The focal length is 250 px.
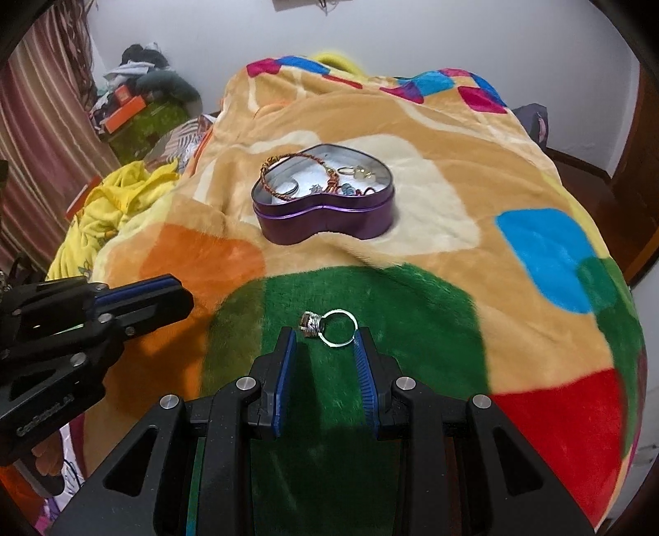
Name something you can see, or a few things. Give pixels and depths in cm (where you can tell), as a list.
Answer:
- colourful plush blanket (453, 198): 17.9 cm
- purple heart-shaped tin (325, 223): 16.9 cm
- stone (308, 324): 13.1 cm
- braided bracelet (288, 165)

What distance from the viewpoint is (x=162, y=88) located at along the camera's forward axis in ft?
3.45

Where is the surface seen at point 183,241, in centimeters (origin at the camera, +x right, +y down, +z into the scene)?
(-10.7, -2.5, 17.8)

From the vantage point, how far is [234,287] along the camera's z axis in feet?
0.52

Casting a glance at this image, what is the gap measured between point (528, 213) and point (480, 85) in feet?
1.89

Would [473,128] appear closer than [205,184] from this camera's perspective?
No

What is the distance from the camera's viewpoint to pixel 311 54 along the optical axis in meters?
1.00

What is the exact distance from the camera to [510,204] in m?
0.16

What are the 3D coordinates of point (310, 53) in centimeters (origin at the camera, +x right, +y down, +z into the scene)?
(-5.6, -118.6, 99.6)

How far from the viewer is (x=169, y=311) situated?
112 mm

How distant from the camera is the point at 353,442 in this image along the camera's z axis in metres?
0.10

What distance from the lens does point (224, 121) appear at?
50.0cm

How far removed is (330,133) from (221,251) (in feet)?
0.58

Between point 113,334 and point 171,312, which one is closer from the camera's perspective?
point 113,334

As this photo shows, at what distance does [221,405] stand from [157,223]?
179mm

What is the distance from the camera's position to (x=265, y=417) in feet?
0.22

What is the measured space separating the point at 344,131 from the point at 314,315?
8.49 inches

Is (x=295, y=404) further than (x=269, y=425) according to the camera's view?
Yes
